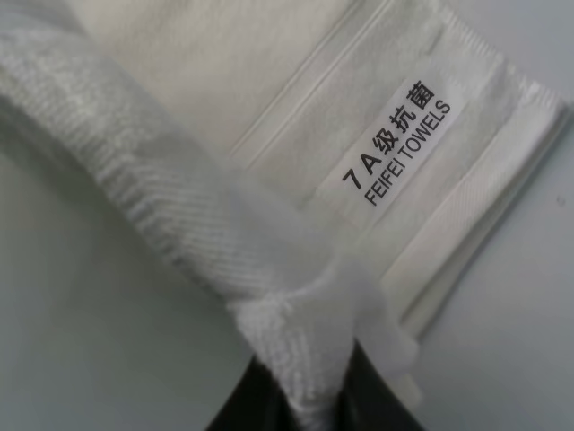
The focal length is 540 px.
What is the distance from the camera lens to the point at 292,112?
252 mm

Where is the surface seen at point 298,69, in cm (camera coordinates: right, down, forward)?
(0.4, -6.8, 25.4)

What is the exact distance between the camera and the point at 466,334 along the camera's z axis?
249mm

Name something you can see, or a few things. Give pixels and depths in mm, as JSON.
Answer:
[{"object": "printed label", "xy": [394, 145], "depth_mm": 253}]

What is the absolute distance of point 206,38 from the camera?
0.253 metres

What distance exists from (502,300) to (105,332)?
179 mm

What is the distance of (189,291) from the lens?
9.67 inches

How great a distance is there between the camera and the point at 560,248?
25.3cm

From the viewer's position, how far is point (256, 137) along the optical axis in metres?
0.251

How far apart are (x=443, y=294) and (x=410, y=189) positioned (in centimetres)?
5.0

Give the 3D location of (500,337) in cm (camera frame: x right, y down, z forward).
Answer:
(9.6, 5.4, 24.9)

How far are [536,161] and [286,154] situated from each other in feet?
0.380

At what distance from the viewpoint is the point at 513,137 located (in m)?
0.255

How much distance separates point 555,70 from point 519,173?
0.170 feet

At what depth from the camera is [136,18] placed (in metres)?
0.253
